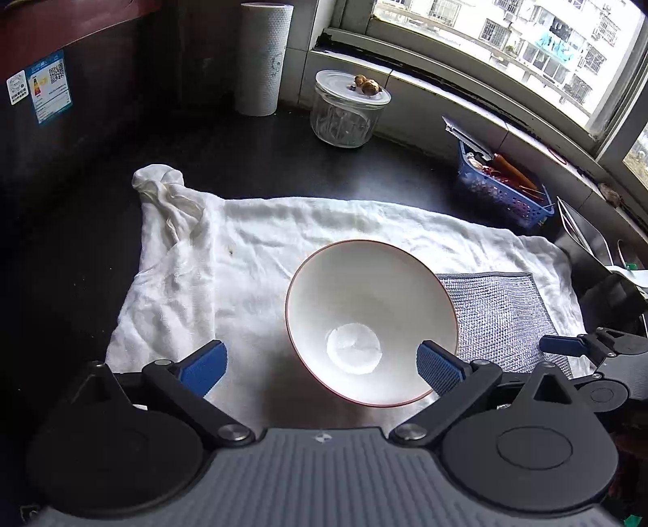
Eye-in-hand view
From where the camera is, is the paper roll @ 261,56 the more distant one compared to the bowl @ 371,320? Write 1 for yes and 0 for no. 1
How much extra depth does the point at 286,86 have over the point at 312,277 (centimetres)? Tell me briefly. 22.1 cm.
Please compare the point at 519,50 and the point at 486,501 and say which is nearer to the camera. Tell me briefly. the point at 486,501
I'd like the distance from the camera to the point at 515,164. (in centimetres) Tell me briefly. Depth: 38.7 cm.
The bowl @ 371,320 and the paper roll @ 261,56: distance (centimetres)? Tell me briefly. Estimated: 36.0 cm.
